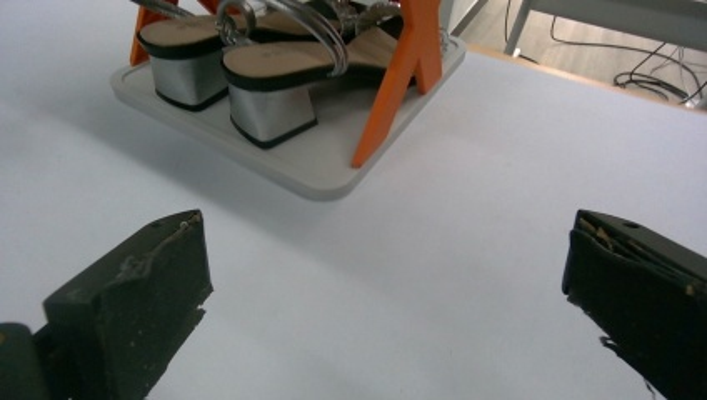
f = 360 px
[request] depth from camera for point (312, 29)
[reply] about 219 mm
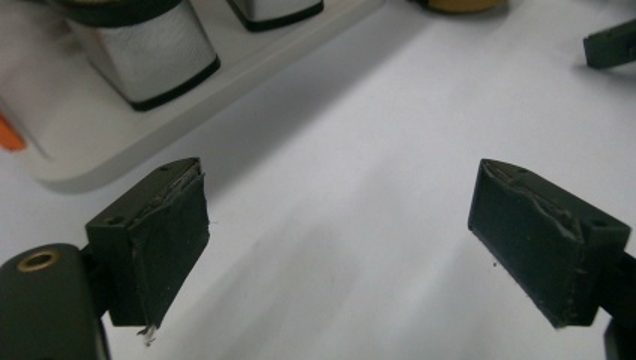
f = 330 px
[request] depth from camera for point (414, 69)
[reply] about 196 mm
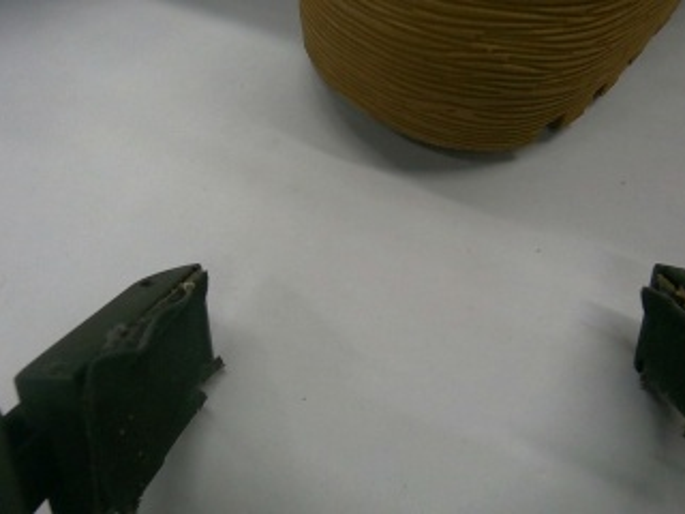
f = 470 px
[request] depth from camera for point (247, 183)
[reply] about 123 mm
